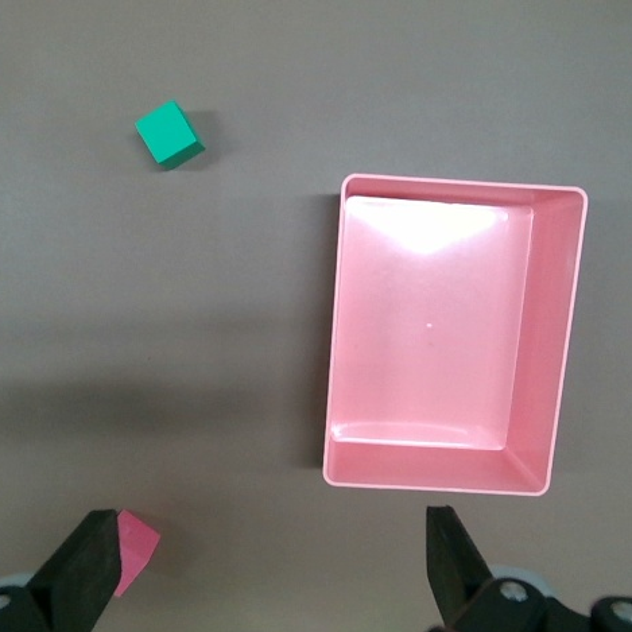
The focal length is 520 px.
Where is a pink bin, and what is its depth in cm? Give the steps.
Pixel: (561, 338)
Opposite edges: (332, 328), (568, 344)
Size in the image = sqrt((568 - 332)^2 + (344 - 328)^2) = 237 px
True size: about 25.6 cm
Distance = focal length * true size / size in the image = 520 * 25.6 / 237 = 56.2 cm
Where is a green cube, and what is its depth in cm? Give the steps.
Pixel: (167, 136)
Opposite edges: (154, 110), (185, 162)
Size in the image = sqrt((185 - 154)^2 + (162 - 110)^2) = 61 px
True size: about 6.1 cm
Distance = focal length * true size / size in the image = 520 * 6.1 / 61 = 52.0 cm
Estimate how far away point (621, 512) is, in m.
0.66
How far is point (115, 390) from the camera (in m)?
0.64
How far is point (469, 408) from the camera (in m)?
0.64
